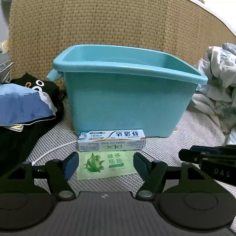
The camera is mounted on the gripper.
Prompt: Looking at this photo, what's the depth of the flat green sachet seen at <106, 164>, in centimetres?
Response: 21.7 centimetres

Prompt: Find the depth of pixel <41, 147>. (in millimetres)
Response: 228 millimetres

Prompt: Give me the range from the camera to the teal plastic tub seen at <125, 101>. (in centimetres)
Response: 21.5 centimetres

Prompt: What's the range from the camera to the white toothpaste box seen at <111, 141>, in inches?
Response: 9.1 inches

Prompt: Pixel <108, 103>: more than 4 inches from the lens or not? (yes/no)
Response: Yes

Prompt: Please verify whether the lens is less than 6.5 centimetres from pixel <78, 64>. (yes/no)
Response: No

